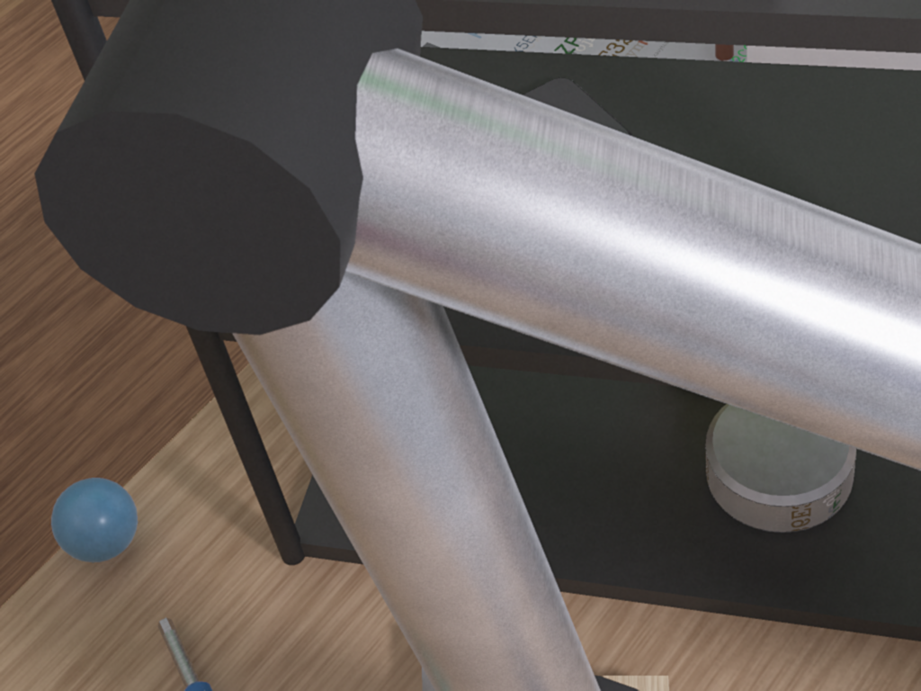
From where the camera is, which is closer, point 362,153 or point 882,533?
point 362,153

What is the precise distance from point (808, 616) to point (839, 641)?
0.022 m

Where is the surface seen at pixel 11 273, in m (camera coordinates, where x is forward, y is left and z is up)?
(1.196, 0.352, 0.057)

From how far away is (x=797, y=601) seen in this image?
84.8 cm

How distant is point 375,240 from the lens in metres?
0.360

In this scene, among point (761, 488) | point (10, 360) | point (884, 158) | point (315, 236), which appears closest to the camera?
point (315, 236)

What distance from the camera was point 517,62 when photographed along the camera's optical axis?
2.828ft

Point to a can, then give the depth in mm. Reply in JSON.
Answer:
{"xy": [775, 471], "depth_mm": 864}

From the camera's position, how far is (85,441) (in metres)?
1.349

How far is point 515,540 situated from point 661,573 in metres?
0.402

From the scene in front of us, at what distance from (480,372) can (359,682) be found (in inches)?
8.69

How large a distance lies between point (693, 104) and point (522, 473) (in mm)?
250

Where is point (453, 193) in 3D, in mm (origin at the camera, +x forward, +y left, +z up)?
(355, 2, 35)

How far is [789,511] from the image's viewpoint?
857mm

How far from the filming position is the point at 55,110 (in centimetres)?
116.4

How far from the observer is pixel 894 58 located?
139.4cm

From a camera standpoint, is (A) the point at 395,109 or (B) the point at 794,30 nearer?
(A) the point at 395,109

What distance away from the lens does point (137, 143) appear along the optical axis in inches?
12.98
